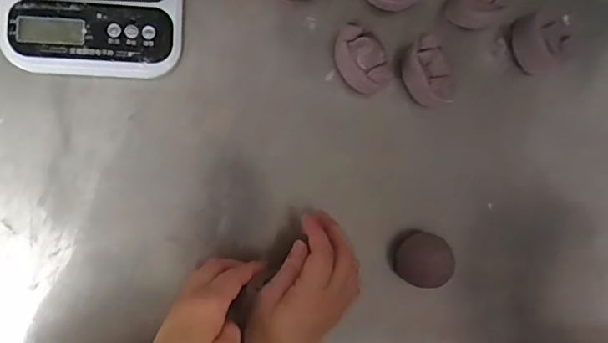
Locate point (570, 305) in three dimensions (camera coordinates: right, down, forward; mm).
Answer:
(282, 142, 538)

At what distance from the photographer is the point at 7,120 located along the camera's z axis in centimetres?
44.1

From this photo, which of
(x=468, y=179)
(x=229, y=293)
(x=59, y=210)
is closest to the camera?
(x=229, y=293)

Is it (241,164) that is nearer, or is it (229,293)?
(229,293)

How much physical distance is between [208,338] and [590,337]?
409 mm

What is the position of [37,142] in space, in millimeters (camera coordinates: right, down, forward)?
(-234, -25, 444)

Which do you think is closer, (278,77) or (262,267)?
(262,267)

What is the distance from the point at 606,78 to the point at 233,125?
0.38m

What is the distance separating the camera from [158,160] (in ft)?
1.51

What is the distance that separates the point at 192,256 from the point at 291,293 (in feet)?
0.37

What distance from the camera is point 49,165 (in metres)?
0.45

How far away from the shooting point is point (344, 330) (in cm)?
48.9

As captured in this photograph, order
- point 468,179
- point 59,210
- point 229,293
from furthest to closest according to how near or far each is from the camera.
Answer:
point 468,179 > point 59,210 > point 229,293

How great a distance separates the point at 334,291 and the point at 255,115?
0.578 ft

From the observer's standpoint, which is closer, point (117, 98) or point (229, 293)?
point (229, 293)

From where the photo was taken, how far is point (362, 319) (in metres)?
0.49

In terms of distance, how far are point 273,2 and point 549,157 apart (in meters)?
0.31

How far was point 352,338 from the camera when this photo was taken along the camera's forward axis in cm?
48.8

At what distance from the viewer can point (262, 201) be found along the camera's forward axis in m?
0.47

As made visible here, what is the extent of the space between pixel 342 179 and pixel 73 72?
10.16 inches

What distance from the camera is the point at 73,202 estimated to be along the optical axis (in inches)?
17.67

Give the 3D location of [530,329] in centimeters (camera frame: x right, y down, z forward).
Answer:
(23.3, 16.2, 52.2)

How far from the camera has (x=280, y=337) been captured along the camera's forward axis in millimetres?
400
